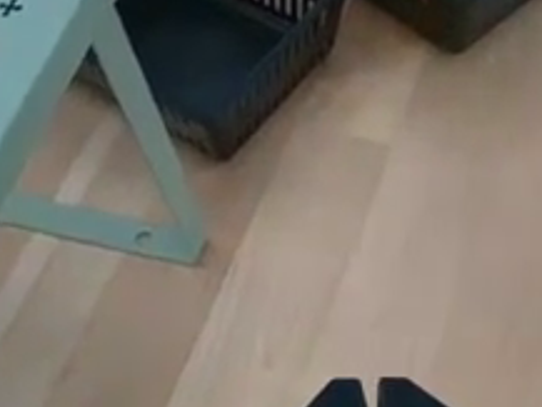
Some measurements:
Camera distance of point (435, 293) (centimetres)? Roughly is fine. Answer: Maybe 33 cm.
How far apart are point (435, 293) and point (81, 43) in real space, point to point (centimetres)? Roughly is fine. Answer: Close to 18 cm.
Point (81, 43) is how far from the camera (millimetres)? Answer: 224 mm or so.
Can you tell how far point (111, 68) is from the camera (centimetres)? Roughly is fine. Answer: That's 25 cm.
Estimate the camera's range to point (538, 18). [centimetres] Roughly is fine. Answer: About 40 cm.
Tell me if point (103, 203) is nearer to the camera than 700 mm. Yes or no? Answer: yes
